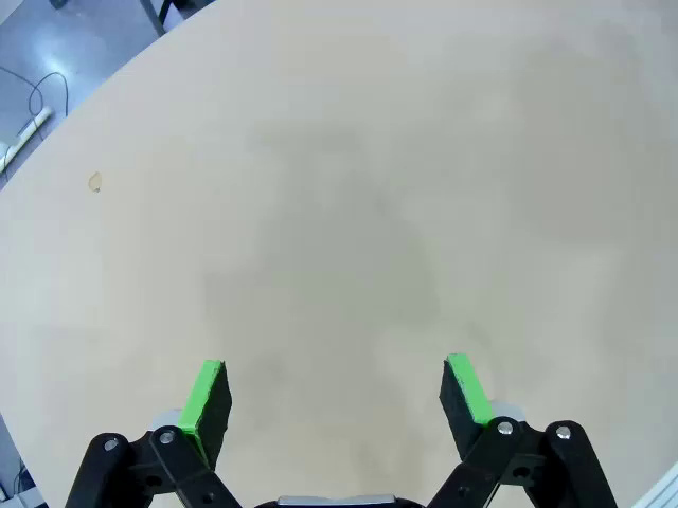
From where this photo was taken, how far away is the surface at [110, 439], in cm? It's 8.8cm away.
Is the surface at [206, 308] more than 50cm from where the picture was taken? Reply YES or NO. NO
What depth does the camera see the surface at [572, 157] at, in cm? It's 24.6cm away.
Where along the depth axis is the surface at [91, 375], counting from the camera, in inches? Maybe 10.3in.
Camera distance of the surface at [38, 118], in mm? Its depth is about 1348mm.
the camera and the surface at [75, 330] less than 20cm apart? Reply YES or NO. NO
